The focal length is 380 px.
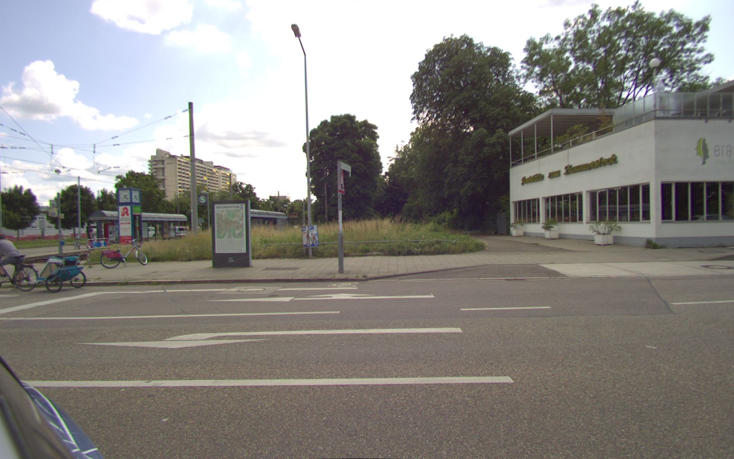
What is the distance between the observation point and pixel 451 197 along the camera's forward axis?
36308mm

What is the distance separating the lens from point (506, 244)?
20.1m

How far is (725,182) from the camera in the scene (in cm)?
1807

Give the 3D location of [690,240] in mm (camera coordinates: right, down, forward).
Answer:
(12812, 462, 14826)

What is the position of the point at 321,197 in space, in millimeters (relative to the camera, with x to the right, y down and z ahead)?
(-6585, -4868, 62562)

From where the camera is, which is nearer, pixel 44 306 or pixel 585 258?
pixel 44 306

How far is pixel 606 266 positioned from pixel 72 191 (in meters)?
86.0

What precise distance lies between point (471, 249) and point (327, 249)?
6066mm

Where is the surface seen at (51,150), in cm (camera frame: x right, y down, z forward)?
(-2040, -501, 2513)

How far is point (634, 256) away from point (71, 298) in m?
17.4

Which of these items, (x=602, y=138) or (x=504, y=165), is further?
(x=504, y=165)

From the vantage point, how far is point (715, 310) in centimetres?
562

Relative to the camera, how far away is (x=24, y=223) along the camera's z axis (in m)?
60.9

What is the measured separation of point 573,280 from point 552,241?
11.8 meters

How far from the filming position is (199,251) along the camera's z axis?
17.0 meters

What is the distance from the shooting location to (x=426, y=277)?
11.1 metres

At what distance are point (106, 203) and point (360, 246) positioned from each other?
8156 centimetres

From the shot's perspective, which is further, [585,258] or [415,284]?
[585,258]

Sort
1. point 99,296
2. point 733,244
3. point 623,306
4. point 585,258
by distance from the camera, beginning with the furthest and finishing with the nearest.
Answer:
1. point 733,244
2. point 585,258
3. point 99,296
4. point 623,306

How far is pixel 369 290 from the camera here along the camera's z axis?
919cm

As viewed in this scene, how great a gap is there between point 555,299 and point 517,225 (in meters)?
19.9

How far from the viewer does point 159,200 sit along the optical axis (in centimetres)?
7999

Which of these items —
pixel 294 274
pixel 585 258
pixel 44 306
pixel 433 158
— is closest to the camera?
pixel 44 306
